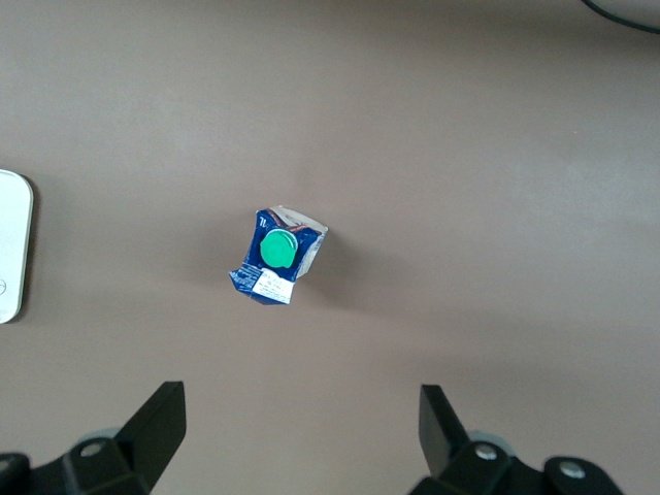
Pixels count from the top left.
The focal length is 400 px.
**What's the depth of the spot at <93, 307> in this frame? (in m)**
0.574 m

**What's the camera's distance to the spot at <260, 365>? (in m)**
0.575 m

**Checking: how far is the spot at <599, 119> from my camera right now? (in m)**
0.521 m

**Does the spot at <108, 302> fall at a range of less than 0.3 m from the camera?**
nope

